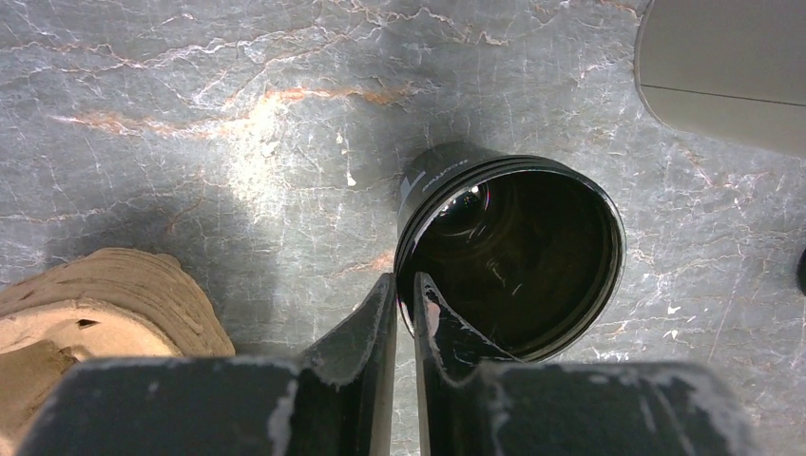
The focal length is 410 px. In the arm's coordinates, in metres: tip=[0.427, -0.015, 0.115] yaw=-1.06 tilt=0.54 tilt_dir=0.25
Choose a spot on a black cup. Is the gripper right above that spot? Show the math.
Black cup: pixel (510, 230)
Spot straight below the gripper: (378, 199)
Error right in the image ≈ 0.060 m
Error up in the image ≈ -0.001 m
Image right, in the arm's axes = (cos(yaw), sin(yaw)) = (cos(-1.06), sin(-1.06)) = (0.489, -0.872)
Image up, in the arm's axes = (-sin(yaw), cos(yaw)) = (0.872, 0.489)
Move = error right × image right + error up × image up = 0.060 × (0.489, -0.872) + (-0.001) × (0.872, 0.489) = (0.028, -0.053) m
Goal = tip + move = (0.427, -0.015) + (0.028, -0.053) = (0.455, -0.068) m
Length of the move = √(0.028² + (-0.053)²) = 0.060 m
Lined up (within 0.02 m)? 0.060 ≥ 0.02, so no
